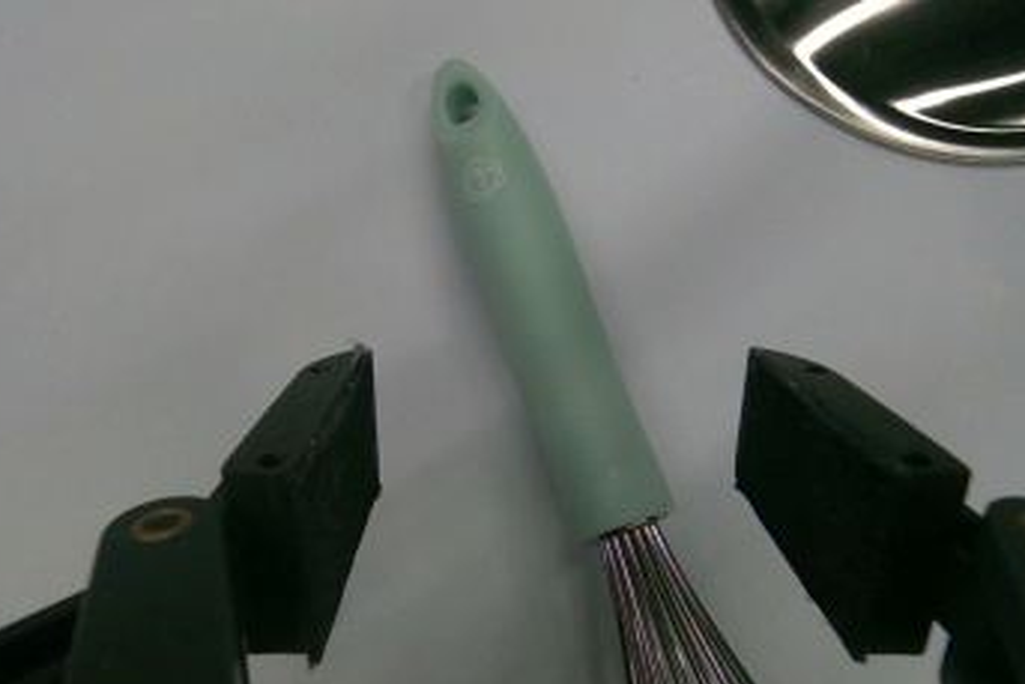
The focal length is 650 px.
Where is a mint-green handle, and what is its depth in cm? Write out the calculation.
Location: (518, 246)
Opposite edges: (492, 312), (584, 277)
Span in the image = √((584 − 492)² + (312 − 277)²) = 98 px
Actual span ≈ 2.3 cm
Distance = focal length × actual span / span in the image = 650 × 2.3 / 98 = 15.3 cm
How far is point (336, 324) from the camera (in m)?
0.17
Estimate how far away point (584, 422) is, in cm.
13.8
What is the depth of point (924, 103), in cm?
17.8
